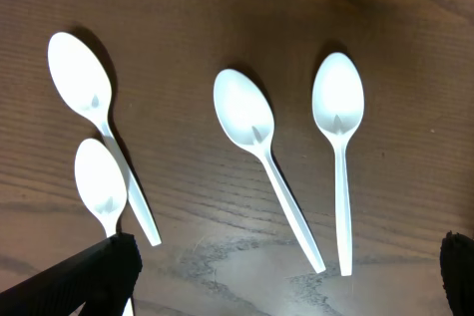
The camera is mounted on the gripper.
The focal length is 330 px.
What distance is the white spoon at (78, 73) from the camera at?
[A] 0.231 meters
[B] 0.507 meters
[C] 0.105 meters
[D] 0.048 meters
[A] 0.231 meters
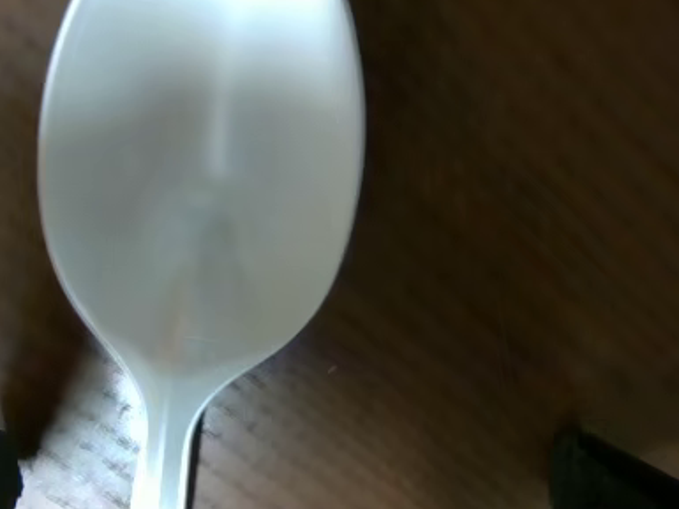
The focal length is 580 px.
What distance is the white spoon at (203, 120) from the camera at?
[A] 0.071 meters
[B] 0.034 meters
[A] 0.071 meters
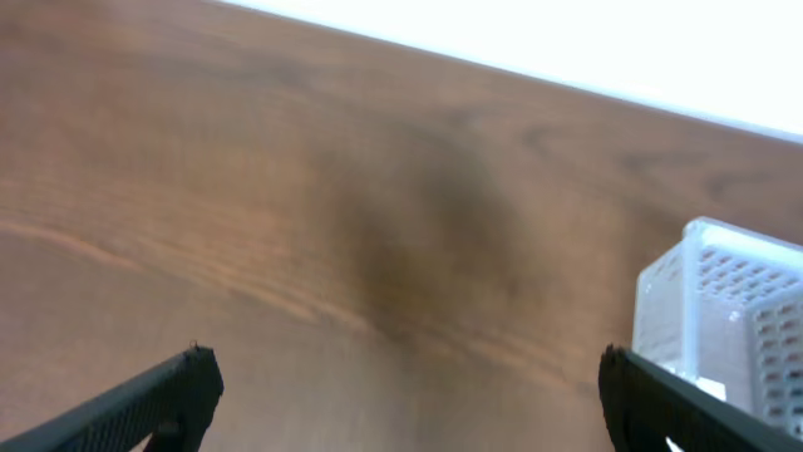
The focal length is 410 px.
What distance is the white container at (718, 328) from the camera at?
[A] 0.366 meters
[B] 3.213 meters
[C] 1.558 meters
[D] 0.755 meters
[A] 0.366 meters
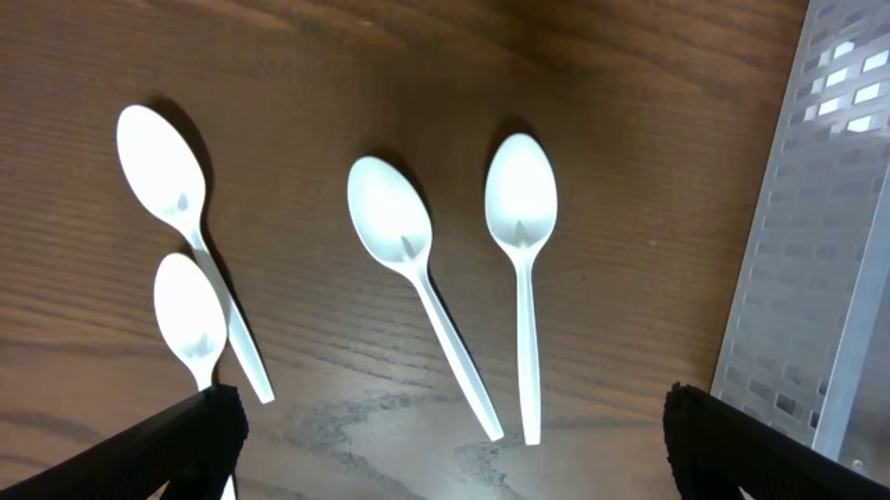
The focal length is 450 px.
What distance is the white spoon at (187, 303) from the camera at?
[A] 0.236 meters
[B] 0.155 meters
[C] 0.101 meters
[A] 0.236 meters
